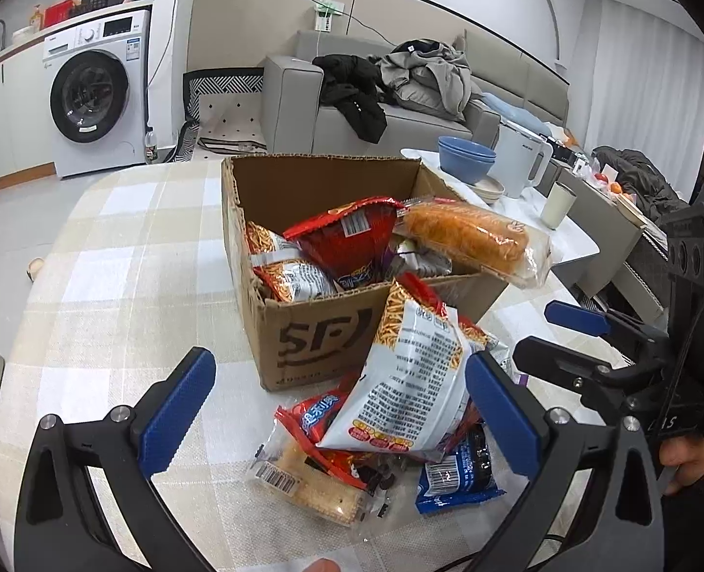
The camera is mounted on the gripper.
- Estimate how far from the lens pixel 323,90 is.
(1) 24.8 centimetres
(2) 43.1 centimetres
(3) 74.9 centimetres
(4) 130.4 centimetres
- 4
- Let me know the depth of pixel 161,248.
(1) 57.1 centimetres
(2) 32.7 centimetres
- 2
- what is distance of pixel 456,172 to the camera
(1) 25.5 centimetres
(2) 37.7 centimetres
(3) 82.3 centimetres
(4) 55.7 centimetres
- 3
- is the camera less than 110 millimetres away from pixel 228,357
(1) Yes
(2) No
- 2
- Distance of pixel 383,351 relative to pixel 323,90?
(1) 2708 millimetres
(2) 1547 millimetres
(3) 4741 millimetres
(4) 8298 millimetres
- 2
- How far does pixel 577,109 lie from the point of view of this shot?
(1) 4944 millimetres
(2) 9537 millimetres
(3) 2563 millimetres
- 3
